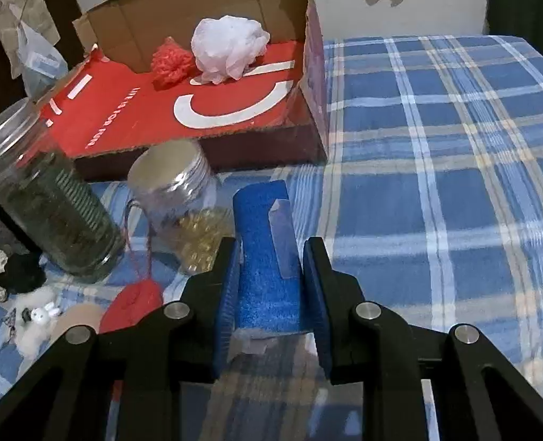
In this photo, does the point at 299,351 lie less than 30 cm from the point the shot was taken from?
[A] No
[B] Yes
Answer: B
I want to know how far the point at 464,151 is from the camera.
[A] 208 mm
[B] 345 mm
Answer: A
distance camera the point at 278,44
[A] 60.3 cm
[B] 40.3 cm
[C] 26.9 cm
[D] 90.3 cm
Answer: B
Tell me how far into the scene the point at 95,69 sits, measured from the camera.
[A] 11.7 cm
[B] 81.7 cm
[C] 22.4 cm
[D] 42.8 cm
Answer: D
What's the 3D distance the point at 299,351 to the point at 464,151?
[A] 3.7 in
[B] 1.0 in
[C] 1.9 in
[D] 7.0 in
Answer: D
